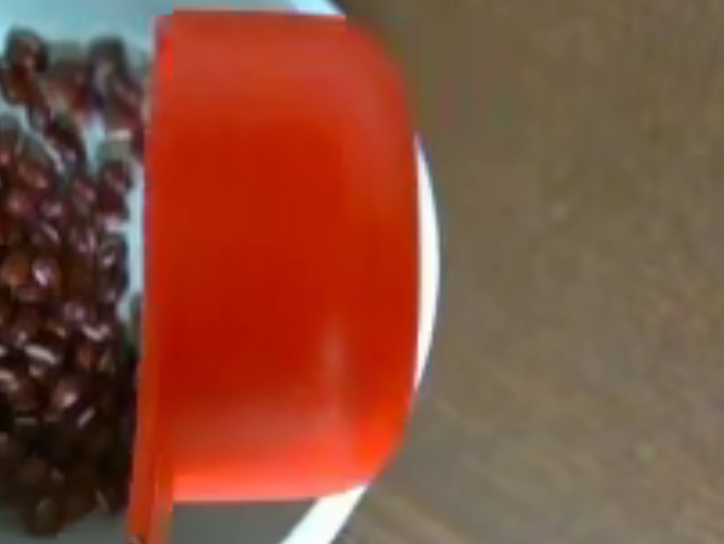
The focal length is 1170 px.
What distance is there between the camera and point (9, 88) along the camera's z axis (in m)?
0.21

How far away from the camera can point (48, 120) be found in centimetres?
21.4

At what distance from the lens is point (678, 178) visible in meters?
0.28

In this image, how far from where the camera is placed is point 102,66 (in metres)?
0.22

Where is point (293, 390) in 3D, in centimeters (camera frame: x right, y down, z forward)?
(-0.6, 1.0, 10.1)

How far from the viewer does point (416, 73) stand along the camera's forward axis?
271mm

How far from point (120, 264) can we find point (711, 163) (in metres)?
0.14

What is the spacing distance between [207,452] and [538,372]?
180 millimetres

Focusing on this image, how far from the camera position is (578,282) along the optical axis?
0.28 metres

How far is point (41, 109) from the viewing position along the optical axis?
214 millimetres

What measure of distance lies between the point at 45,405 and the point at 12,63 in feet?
0.21

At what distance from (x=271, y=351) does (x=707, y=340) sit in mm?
197

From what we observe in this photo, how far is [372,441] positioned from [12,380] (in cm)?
12.3

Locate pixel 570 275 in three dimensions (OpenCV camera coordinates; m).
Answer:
(0.045, 0.000, 0.275)

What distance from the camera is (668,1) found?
27.8cm

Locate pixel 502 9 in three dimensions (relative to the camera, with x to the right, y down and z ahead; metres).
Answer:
(0.031, -0.060, 0.273)

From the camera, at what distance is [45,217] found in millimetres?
212
